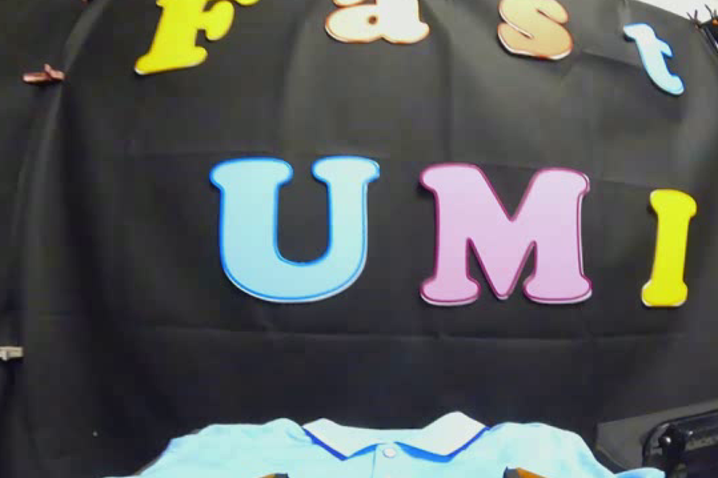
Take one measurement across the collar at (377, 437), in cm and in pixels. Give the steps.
Physical size ~ 14.1 cm
Endpoints: (315, 441), (482, 432)
Apparent size = sqrt((482 - 315)**2 + (441 - 432)**2) = 167 px
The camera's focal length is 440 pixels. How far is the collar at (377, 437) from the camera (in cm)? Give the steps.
Depth = focal length * physical size / apparent size = 440 * 14.1 / 167 = 37.1 cm
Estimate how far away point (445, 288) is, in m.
0.828
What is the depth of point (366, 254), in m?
0.815
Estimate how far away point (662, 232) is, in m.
0.864
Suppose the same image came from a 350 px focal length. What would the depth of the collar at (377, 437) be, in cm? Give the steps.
Depth = focal length * physical size / apparent size = 350 * 14.1 / 167 = 29.6 cm
